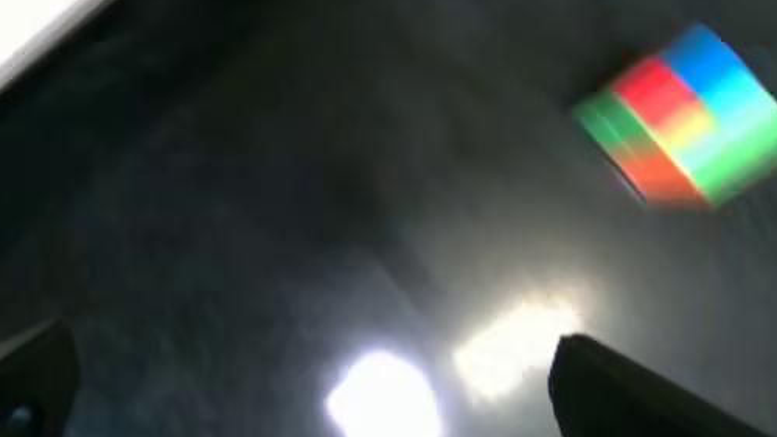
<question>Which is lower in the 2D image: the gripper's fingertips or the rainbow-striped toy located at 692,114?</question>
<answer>the gripper's fingertips</answer>
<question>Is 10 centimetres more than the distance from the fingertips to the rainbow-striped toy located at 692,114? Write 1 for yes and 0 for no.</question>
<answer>0</answer>
